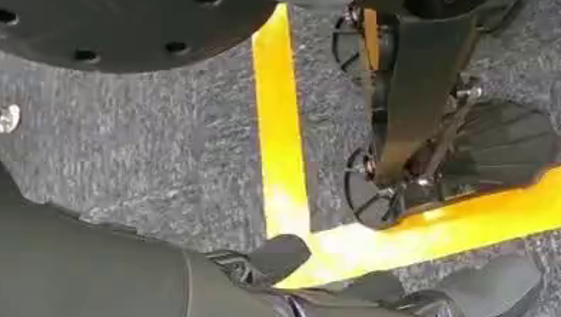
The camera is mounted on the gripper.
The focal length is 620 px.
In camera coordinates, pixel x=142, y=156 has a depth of 1125 mm.
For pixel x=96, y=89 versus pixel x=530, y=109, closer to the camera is pixel x=530, y=109.
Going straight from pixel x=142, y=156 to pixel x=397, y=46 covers 787 mm.
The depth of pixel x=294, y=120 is 968 mm.
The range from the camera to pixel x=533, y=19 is 786 mm.
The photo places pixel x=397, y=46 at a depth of 405 mm.
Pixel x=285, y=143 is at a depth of 966 mm.
